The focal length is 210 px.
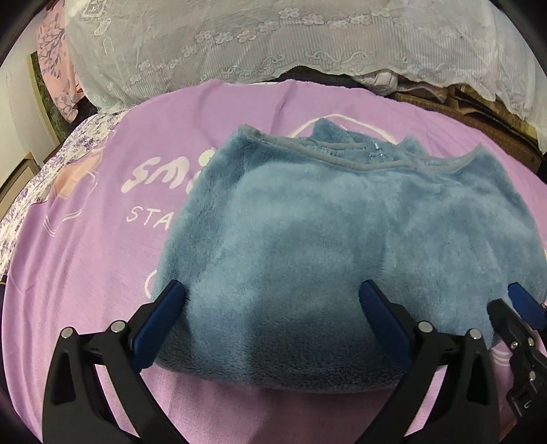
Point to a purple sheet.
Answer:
(85, 246)

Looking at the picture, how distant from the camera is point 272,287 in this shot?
0.107 meters

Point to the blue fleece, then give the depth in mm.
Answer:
[308, 219], 133 mm

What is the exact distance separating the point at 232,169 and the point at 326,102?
0.770ft

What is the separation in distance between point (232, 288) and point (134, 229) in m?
0.123

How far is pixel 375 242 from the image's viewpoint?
11.5 centimetres

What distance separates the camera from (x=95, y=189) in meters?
0.227

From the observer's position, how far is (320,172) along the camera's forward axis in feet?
0.556

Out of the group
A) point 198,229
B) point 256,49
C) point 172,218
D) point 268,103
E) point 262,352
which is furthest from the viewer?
point 256,49

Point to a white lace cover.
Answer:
(274, 44)

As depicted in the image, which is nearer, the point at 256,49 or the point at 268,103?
the point at 268,103

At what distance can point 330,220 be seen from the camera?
130mm

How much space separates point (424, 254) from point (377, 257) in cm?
3.4

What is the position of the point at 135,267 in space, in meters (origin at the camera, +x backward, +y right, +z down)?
(-0.138, -0.107, 0.034)

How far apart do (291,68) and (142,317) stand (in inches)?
22.48

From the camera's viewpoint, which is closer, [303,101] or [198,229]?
[198,229]

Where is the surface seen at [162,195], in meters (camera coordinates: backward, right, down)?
(-0.191, -0.110, -0.029)

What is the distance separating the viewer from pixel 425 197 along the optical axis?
0.134 meters

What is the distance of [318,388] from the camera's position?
75mm

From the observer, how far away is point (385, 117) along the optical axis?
25.4 centimetres
